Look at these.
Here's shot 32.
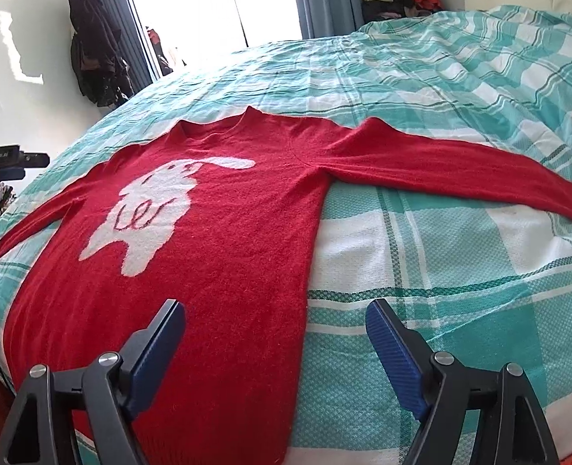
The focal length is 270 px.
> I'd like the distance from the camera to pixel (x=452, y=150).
around 252mm
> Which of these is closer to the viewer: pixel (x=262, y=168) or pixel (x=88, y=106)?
pixel (x=262, y=168)
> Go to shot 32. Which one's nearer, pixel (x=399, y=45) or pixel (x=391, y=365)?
pixel (x=391, y=365)
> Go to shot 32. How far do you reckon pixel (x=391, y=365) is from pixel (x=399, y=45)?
around 1133mm
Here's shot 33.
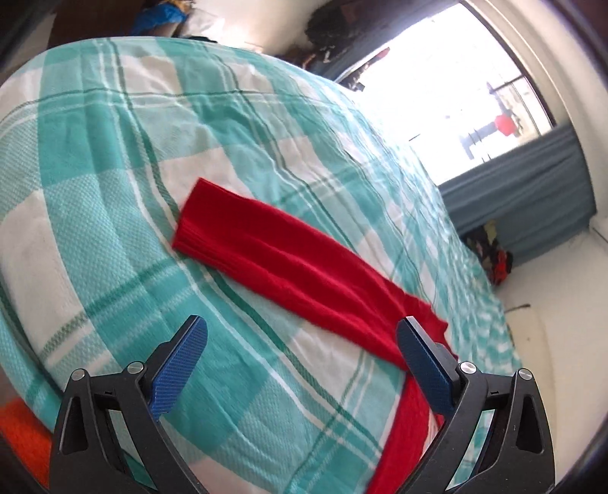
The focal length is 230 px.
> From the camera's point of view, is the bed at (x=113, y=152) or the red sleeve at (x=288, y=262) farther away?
the red sleeve
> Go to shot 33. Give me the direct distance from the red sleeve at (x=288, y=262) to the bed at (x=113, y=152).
around 164mm
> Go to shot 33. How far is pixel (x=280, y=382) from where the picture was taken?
around 141mm
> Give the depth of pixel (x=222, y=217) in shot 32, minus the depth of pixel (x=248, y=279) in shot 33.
67mm
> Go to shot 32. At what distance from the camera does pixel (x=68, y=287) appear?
around 190mm
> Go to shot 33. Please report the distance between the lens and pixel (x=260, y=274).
around 173mm
